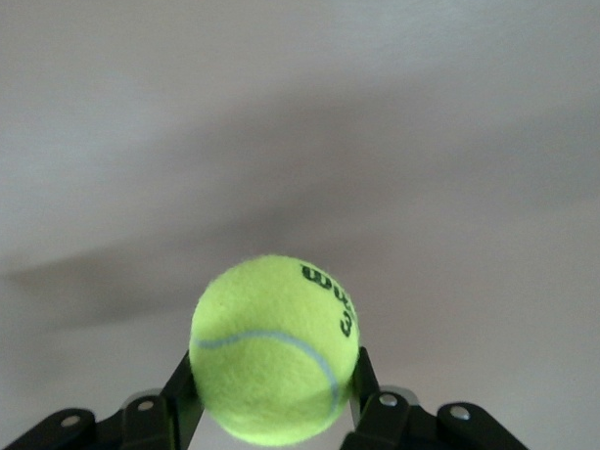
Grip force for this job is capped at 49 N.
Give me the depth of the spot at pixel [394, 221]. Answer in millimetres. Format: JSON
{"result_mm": 302}

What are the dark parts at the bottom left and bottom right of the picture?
They are the black fingers of the gripper, with metal screws in them.

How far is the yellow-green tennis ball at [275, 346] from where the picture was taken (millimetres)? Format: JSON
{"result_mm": 119}

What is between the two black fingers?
a tennis ball

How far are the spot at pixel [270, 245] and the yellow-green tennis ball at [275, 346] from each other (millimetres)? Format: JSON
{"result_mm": 214}

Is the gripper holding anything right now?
Yes, it is holding a yellow-green tennis ball.

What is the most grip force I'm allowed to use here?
49 N

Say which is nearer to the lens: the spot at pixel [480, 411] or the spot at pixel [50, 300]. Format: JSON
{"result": "spot at pixel [480, 411]"}

